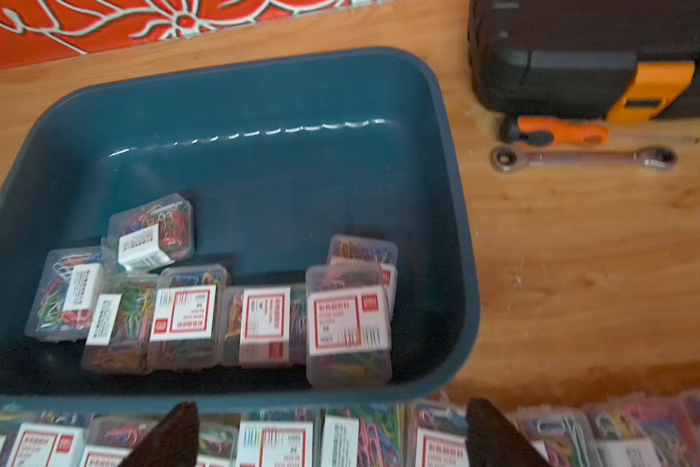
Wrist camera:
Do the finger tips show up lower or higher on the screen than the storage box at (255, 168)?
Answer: lower
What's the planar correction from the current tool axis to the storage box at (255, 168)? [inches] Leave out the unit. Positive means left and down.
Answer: +3.1, +0.9
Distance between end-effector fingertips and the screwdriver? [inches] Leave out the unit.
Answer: 11.7
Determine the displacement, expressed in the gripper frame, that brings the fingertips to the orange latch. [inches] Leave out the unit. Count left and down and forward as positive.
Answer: -9.6, -2.1, +8.6
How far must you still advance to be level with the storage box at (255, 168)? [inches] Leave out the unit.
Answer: 10.4
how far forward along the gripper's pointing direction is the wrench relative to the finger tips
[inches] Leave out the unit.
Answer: 9.0
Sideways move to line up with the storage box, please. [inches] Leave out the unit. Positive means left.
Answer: +3.1
